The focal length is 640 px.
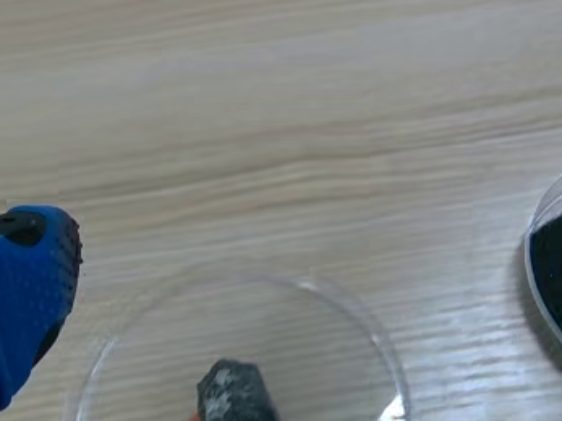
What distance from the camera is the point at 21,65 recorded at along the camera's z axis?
10.43 inches

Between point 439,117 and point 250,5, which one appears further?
point 250,5

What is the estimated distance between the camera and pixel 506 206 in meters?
0.202

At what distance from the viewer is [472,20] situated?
0.255 meters

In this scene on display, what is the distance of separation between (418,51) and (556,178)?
75 mm

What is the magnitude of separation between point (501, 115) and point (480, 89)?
0.046 ft

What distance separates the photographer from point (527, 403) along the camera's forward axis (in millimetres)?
166

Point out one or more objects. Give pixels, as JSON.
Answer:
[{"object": "small clear dish", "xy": [355, 379]}]

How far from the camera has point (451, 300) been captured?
186mm

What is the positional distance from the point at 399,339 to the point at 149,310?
75 mm

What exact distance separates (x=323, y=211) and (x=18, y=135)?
122 millimetres

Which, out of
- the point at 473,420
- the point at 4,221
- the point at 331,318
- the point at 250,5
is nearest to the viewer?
the point at 4,221

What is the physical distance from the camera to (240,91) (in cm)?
24.4

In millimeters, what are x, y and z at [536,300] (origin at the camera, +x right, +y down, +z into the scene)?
(73, 26, 181)

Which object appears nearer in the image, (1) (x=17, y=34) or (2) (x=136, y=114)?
(2) (x=136, y=114)

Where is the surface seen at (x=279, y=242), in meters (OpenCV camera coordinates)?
(-0.001, 0.010, 0.203)

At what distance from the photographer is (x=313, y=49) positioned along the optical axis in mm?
254

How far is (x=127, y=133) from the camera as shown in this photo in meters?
0.237
